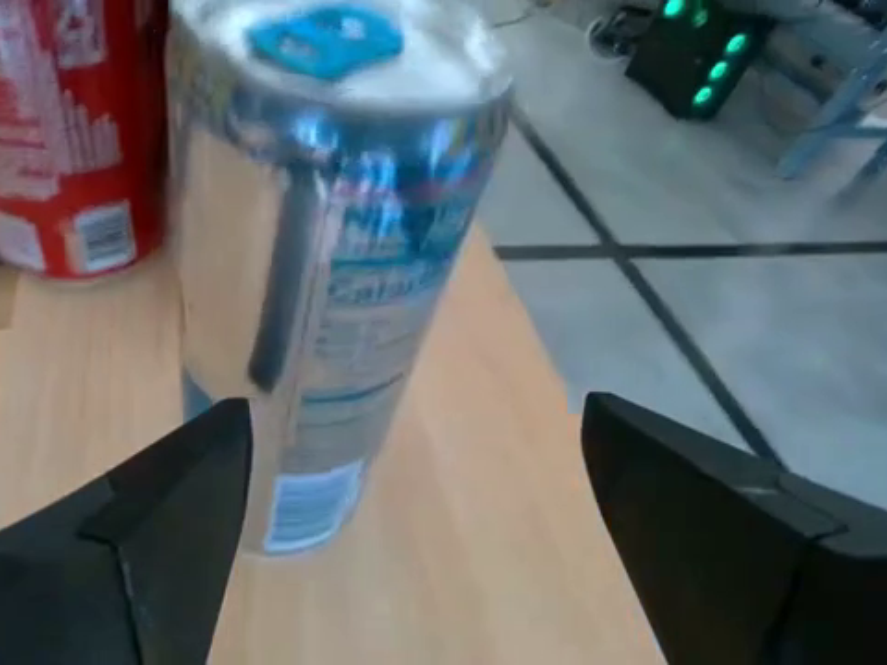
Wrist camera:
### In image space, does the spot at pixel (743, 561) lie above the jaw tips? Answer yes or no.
No

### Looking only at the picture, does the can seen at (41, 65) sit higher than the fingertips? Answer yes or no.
Yes

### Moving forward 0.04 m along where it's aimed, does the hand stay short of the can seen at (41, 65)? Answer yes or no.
Yes

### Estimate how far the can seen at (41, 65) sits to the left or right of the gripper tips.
Left by 0.098 m

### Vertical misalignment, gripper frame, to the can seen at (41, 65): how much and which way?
Up by 0.067 m

